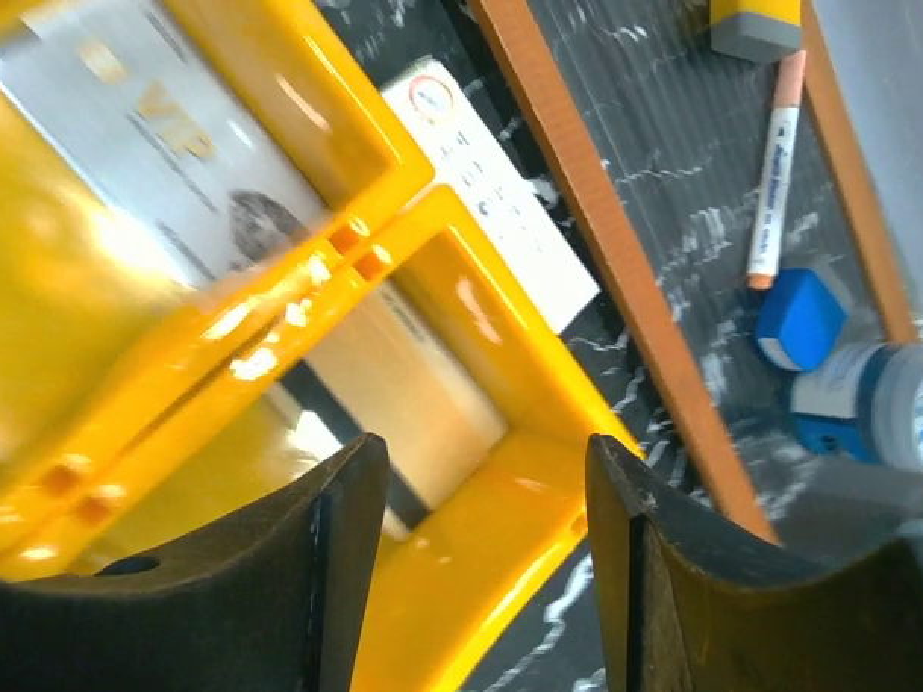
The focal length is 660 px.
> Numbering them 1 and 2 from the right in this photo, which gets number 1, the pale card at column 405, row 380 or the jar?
the jar
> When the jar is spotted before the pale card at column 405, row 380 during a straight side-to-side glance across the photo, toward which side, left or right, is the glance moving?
left
